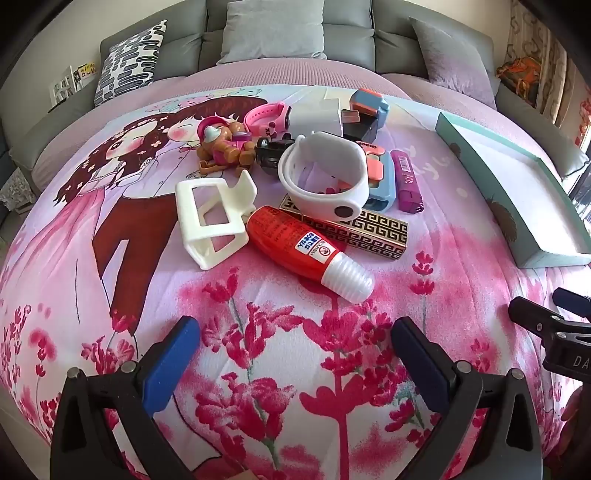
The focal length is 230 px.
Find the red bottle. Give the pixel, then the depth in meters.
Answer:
(296, 244), 0.113 meters

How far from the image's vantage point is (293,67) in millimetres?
463

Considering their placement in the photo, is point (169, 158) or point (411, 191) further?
point (169, 158)

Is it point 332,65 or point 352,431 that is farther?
point 332,65

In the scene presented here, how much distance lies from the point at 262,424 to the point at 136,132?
1.178 feet

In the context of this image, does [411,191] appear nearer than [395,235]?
No

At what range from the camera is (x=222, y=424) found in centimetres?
7.5

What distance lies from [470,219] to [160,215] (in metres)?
0.250

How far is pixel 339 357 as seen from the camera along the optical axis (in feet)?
0.312

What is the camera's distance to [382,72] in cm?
69.9

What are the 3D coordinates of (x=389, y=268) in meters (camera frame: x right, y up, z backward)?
(0.056, -0.008, -0.125)

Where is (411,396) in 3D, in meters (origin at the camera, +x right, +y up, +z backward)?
(0.055, -0.067, -0.081)

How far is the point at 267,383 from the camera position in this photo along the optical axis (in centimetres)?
8.8

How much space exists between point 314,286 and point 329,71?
0.600 m

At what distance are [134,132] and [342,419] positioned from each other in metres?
0.389

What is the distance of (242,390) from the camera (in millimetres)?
85

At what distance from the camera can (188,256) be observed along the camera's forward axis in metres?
0.128

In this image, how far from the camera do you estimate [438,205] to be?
15.8cm
